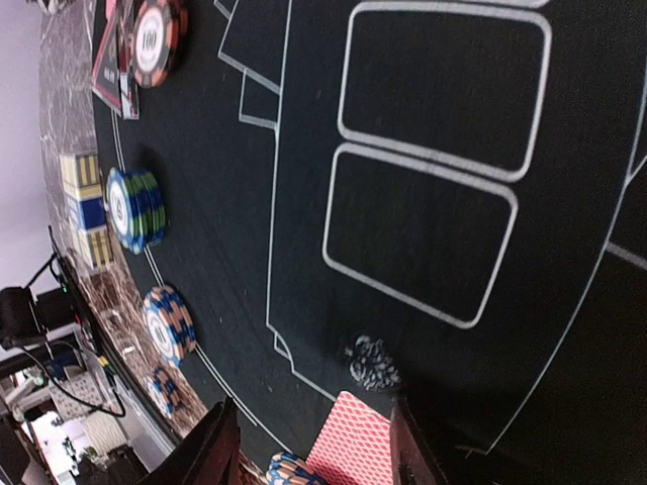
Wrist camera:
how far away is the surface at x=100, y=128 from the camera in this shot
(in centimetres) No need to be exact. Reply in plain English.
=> The surface at x=100, y=128 is at a depth of 20 centimetres.
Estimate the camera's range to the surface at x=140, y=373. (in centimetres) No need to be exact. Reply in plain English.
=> The surface at x=140, y=373 sits 30 centimetres from the camera.
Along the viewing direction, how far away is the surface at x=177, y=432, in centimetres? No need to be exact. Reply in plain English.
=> The surface at x=177, y=432 is at a depth of 28 centimetres.
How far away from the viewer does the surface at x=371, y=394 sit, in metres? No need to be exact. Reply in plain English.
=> The surface at x=371, y=394 sits 0.10 metres from the camera.
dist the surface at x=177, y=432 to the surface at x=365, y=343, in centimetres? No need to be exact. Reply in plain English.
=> The surface at x=365, y=343 lies at a distance from the surface at x=177, y=432 of about 29 centimetres.
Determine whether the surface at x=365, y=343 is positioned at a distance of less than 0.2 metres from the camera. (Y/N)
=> Y
